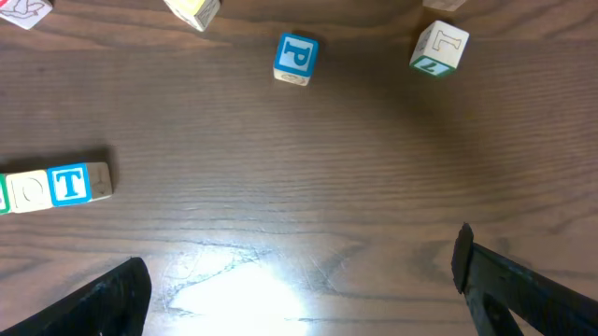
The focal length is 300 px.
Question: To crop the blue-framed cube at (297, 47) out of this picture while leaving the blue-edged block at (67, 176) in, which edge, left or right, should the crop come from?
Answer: Right.

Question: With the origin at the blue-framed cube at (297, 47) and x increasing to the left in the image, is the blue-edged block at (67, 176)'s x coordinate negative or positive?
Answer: Positive.

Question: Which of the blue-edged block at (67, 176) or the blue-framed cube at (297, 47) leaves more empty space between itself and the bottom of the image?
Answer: The blue-framed cube.

